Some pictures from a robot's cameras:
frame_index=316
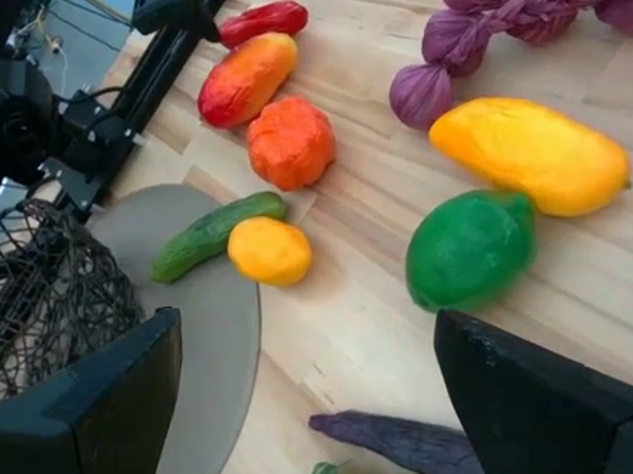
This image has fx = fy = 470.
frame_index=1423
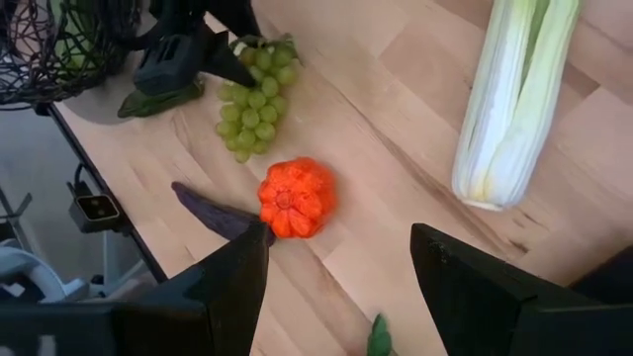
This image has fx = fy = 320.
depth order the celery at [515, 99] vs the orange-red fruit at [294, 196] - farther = orange-red fruit
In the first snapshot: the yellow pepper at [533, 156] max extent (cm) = 11.0
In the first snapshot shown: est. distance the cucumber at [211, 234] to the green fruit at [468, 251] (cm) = 23.8
